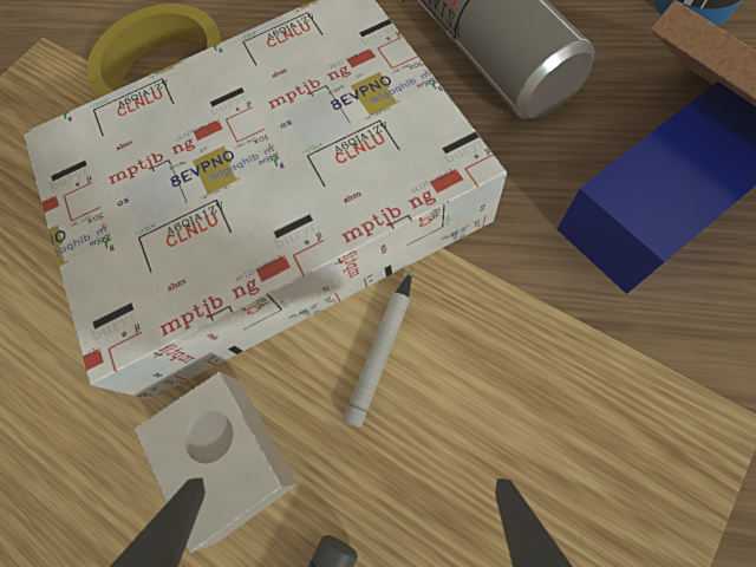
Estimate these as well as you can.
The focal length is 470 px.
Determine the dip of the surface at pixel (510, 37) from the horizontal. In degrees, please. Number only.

38

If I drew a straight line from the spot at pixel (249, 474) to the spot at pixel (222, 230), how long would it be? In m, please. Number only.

0.116

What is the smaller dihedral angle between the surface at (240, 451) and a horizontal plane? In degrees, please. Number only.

0

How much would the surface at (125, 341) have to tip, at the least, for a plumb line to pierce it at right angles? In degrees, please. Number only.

0

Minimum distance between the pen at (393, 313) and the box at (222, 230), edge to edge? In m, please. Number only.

0.004

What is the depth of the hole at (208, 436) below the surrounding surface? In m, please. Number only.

0.005

